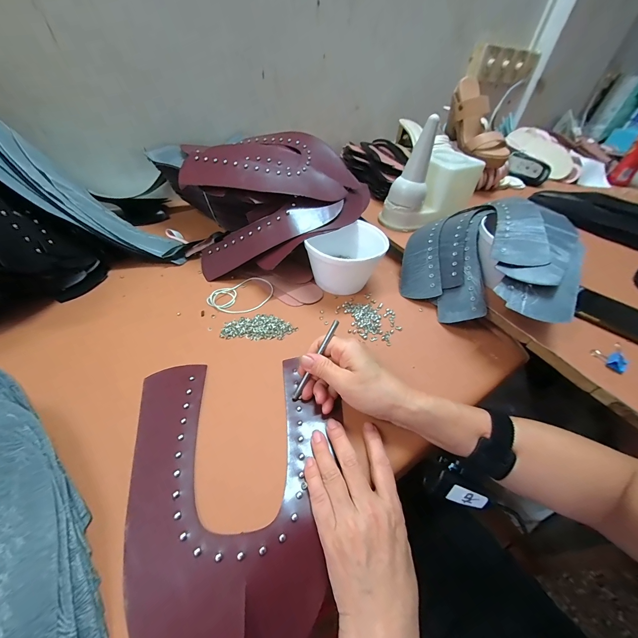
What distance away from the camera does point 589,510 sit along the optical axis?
0.804 ft

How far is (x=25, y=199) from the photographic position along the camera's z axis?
0.365 metres

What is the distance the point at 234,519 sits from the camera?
24.0 centimetres

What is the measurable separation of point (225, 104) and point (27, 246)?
46.5 centimetres

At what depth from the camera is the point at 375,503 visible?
9.43 inches

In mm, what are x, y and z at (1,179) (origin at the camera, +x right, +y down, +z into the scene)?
(-395, -174, 350)

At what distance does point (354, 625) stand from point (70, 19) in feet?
2.656

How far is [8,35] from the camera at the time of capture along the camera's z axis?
0.397 meters

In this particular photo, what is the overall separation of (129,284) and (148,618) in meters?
0.394

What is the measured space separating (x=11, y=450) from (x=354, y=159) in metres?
0.769

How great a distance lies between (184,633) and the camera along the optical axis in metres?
0.194

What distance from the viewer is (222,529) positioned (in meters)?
0.233

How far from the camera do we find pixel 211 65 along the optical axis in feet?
1.786

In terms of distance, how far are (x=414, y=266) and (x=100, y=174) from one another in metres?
0.602

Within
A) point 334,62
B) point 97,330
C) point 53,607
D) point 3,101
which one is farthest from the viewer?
point 334,62

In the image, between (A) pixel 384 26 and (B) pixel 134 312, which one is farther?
(A) pixel 384 26

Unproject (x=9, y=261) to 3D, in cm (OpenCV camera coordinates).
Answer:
(-36.1, -6.7, 32.8)

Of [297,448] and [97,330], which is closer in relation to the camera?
[297,448]

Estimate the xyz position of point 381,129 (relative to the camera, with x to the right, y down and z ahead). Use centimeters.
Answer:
(18.2, -55.0, 81.6)

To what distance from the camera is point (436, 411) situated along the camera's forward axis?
27.1 cm

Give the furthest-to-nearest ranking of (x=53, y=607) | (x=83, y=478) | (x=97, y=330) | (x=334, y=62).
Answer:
(x=334, y=62)
(x=97, y=330)
(x=83, y=478)
(x=53, y=607)

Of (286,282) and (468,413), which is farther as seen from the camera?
(286,282)

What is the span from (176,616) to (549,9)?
65.85 inches
